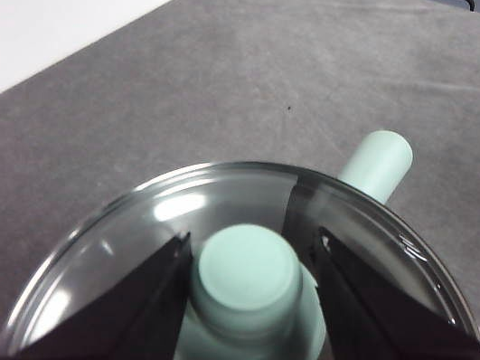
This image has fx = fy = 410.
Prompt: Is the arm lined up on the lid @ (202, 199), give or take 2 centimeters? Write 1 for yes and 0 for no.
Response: 0

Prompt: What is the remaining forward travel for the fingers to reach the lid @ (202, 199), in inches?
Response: ~2.5 inches.

